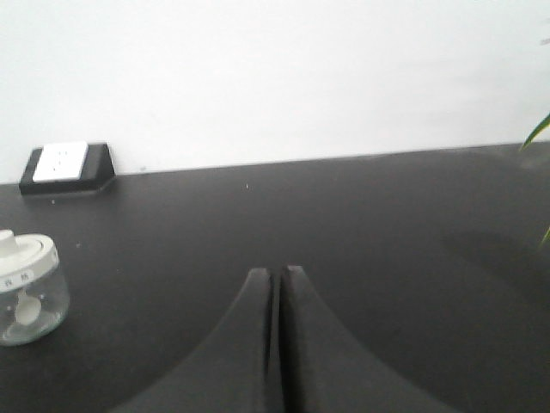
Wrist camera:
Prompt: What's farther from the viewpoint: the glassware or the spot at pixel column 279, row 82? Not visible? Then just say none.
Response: the spot at pixel column 279, row 82

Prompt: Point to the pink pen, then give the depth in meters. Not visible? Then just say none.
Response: none

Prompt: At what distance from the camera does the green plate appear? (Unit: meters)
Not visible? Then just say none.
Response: none

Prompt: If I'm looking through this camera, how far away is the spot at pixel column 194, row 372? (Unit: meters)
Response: roughly 0.072m

